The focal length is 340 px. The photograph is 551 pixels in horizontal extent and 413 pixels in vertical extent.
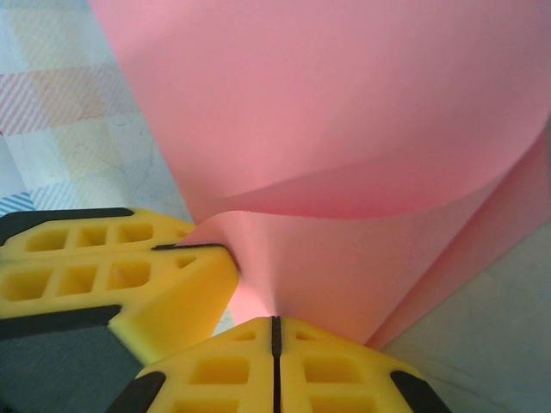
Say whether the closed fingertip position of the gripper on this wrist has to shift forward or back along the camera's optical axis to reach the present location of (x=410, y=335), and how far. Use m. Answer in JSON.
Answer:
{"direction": "back", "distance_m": 0.022}

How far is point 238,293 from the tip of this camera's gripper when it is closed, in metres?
0.020

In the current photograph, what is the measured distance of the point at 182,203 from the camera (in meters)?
0.126

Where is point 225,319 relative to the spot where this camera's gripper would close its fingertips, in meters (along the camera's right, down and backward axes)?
(-0.020, 0.009, -0.040)

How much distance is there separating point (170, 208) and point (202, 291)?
0.176ft

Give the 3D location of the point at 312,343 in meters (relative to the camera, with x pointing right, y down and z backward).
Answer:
(0.009, 0.029, -0.073)

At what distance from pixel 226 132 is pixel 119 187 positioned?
110 millimetres

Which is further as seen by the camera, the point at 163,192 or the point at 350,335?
the point at 163,192

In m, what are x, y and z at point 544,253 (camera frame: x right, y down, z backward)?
(0.039, 0.006, -0.047)

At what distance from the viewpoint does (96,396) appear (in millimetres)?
85

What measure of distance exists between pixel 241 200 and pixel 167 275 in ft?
0.091

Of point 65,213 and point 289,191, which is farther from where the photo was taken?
point 65,213

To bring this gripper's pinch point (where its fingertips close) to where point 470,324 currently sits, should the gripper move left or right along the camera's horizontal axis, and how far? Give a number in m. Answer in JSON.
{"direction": "right", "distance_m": 0.034}

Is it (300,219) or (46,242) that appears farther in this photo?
(46,242)

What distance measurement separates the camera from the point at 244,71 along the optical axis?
7.6 cm

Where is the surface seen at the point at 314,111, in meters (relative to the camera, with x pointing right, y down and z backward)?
(0.008, -0.019, -0.066)

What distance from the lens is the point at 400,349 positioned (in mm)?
74

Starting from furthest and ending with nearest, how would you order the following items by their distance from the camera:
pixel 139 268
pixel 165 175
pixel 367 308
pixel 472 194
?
pixel 165 175
pixel 139 268
pixel 367 308
pixel 472 194

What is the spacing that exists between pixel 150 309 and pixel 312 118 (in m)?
0.057

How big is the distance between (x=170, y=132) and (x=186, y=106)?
0.014 meters

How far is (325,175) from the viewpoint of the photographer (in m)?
0.070

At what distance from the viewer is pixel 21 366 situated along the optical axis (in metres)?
0.074

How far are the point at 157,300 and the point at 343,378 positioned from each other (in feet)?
0.150

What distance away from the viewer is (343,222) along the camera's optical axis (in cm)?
6.9

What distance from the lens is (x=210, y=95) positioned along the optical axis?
8.7 cm

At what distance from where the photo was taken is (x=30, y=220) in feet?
0.344

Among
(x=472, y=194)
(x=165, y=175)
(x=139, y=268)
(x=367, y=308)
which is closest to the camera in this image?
(x=472, y=194)
